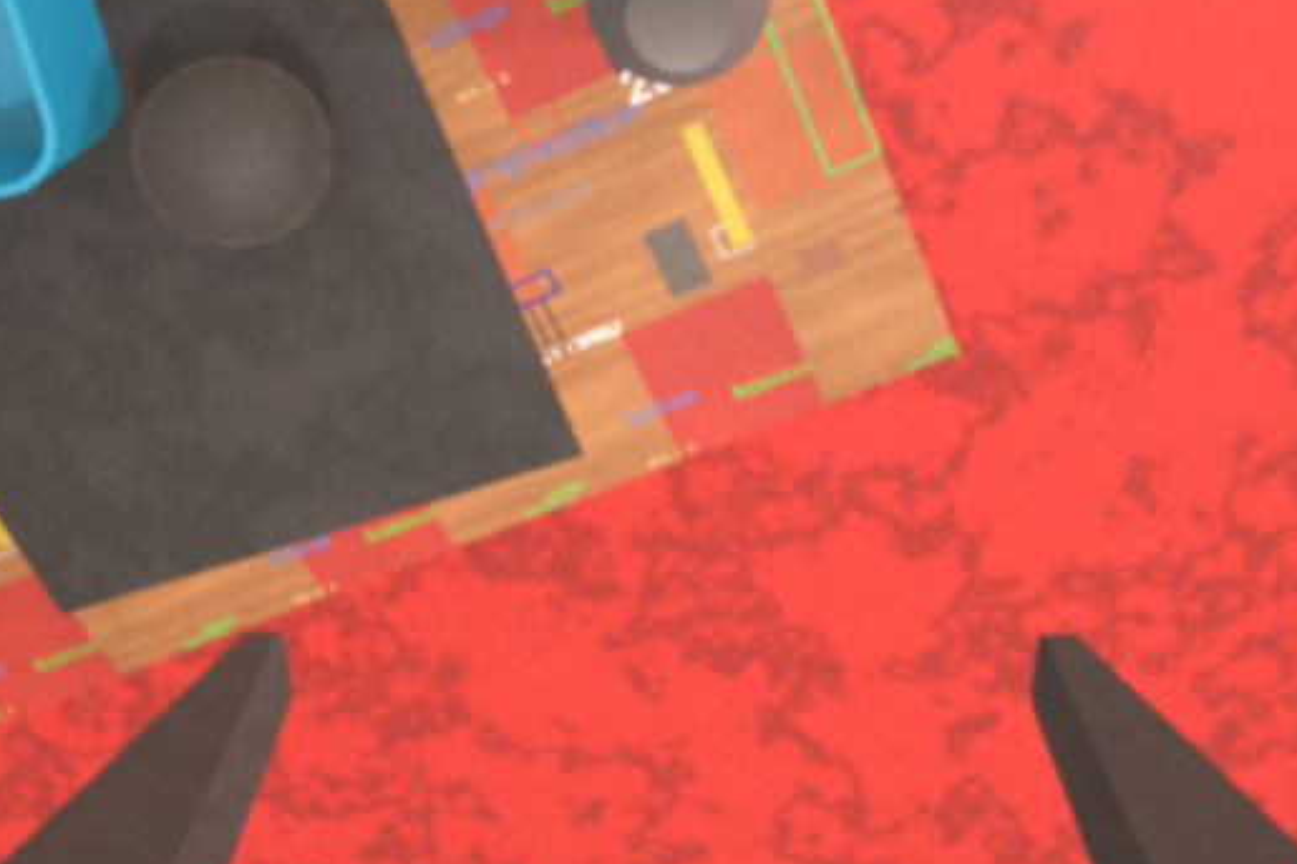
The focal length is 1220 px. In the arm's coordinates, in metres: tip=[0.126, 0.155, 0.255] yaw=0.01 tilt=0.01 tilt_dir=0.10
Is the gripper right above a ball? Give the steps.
Ball: at (232, 152)
Going straight down, the gripper lands at: (654, 44)
Gap right in the image ≈ -0.138 m
Gap up in the image ≈ -0.046 m
Image right, in the arm's axes = (cos(yaw), sin(yaw)) = (cos(0.01), sin(0.01)) = (1.000, 0.010)
Image up, in the arm's axes = (-sin(yaw), cos(yaw)) = (-0.010, 1.000)
Move = gap right × image right + gap up × image up = -0.138 × (1.000, 0.010) + (-0.046) × (-0.010, 1.000) = (-0.138, -0.047) m
Target = tip + move = (0.126, 0.155) + (-0.138, -0.047) = (-0.012, 0.108) m
Distance to move = √((-0.138)² + (-0.047)²) = 0.146 m
Lined up (within 0.02 m)? 0.146 ≥ 0.02, so no
